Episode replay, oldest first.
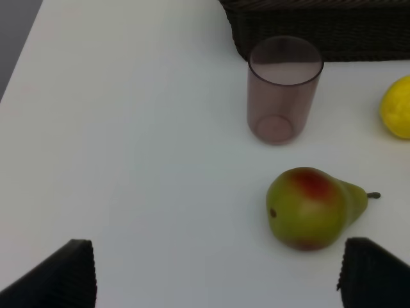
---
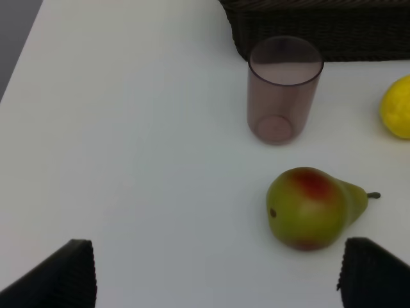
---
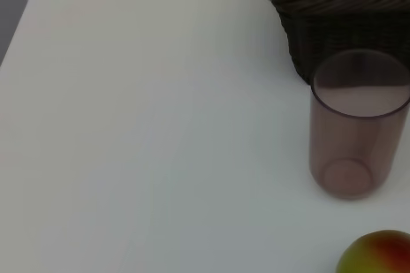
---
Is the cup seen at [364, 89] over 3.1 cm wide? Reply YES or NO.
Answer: YES
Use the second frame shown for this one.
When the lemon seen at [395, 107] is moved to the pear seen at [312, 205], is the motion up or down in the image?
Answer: down
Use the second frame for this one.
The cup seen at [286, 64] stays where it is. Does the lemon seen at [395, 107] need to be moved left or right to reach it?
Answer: left
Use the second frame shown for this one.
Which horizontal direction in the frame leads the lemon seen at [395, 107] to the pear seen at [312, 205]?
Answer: left
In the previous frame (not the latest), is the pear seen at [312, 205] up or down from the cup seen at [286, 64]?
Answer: down
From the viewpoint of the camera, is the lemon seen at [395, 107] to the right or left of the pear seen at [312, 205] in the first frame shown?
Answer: right
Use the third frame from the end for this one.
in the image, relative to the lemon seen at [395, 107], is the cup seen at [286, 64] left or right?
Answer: left
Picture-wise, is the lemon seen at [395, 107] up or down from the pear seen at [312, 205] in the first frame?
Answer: up
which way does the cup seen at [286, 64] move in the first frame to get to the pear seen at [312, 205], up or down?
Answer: down
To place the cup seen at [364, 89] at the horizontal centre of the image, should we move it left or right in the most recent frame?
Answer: left
